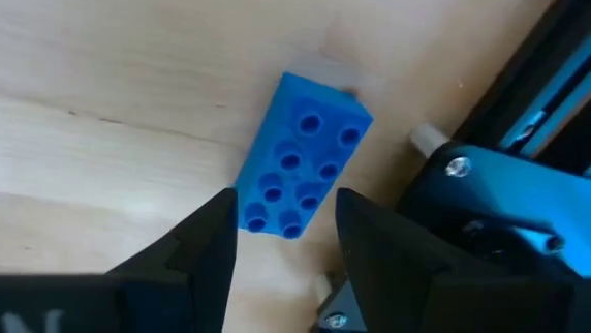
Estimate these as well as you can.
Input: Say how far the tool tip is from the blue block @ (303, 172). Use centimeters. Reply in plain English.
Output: The distance separating the blue block @ (303, 172) from the fingertips is 2.0 centimeters.
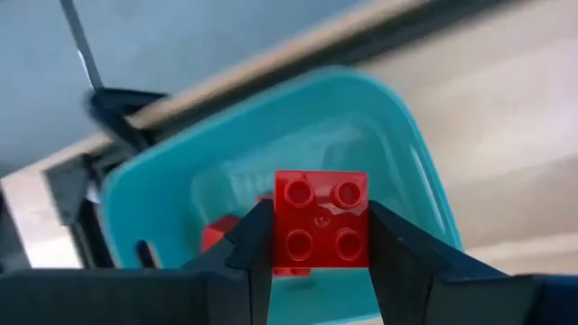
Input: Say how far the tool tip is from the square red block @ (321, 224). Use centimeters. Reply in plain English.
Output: The distance separating the square red block @ (321, 224) from the fingertips is 1.9 centimeters.
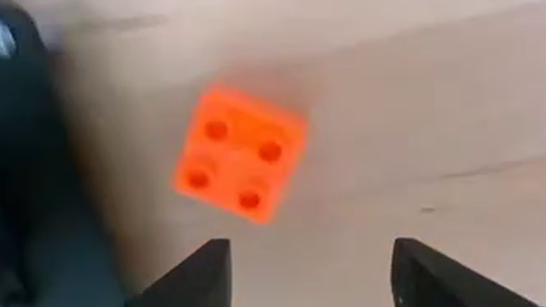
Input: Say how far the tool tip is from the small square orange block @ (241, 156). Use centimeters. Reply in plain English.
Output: The distance separating the small square orange block @ (241, 156) from the fingertips is 6.3 centimeters.
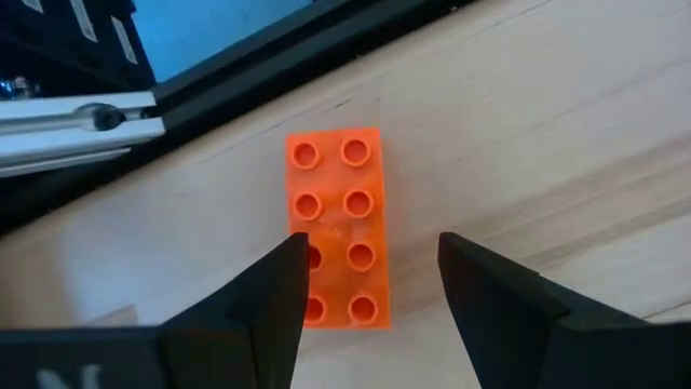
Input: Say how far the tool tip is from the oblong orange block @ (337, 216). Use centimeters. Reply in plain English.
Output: The distance separating the oblong orange block @ (337, 216) from the fingertips is 1.8 centimeters.
